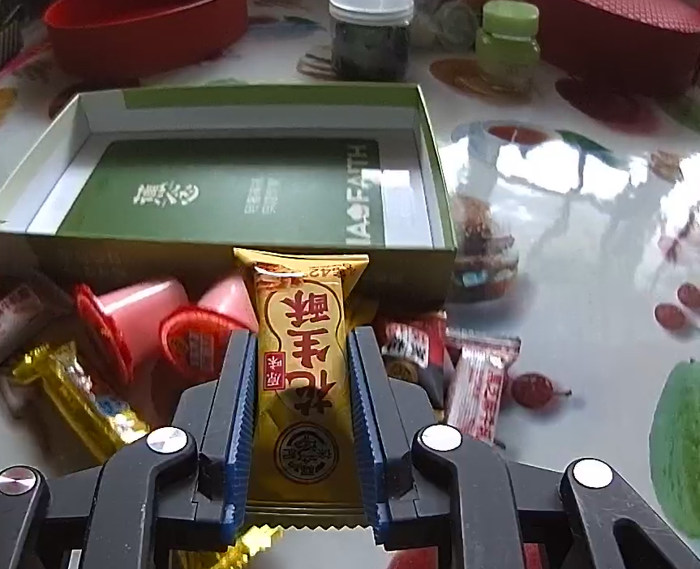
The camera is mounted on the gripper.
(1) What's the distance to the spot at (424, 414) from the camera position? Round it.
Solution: about 9 cm
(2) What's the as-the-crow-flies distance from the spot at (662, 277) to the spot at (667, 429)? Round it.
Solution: about 10 cm
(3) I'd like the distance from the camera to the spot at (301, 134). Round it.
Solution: about 32 cm
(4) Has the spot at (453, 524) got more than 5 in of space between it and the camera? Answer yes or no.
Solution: no
